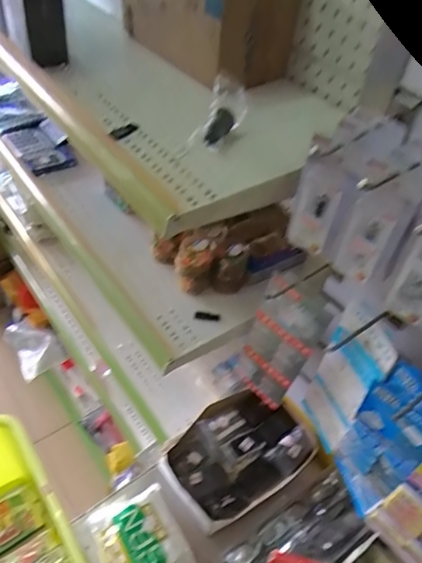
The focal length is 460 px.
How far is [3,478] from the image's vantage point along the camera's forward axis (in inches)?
47.28

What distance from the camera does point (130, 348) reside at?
138.4 cm

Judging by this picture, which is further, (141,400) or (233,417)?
(141,400)

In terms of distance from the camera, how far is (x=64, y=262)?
132.4 cm

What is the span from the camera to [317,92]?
2.420ft

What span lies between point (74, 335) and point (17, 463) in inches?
21.95

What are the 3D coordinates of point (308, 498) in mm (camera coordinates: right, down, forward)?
(179, 400, 835)

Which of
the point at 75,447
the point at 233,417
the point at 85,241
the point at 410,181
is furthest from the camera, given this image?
the point at 75,447

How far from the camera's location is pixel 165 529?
0.712m

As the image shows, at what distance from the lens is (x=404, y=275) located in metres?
0.462

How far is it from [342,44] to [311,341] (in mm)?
421

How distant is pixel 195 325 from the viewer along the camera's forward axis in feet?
2.568

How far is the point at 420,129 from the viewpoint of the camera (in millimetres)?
475

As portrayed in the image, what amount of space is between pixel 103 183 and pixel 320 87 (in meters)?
0.508

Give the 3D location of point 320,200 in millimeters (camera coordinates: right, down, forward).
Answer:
(112, -82, 481)

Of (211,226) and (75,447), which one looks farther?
(75,447)

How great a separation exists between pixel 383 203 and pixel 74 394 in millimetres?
1464

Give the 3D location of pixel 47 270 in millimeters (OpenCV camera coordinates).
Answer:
(-490, -32, 1378)

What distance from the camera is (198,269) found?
30.61 inches

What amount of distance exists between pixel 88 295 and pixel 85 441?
2.101 feet

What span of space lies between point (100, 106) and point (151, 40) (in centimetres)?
37.5

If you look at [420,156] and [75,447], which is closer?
[420,156]

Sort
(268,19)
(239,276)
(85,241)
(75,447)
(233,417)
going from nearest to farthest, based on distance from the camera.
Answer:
1. (268,19)
2. (239,276)
3. (233,417)
4. (85,241)
5. (75,447)
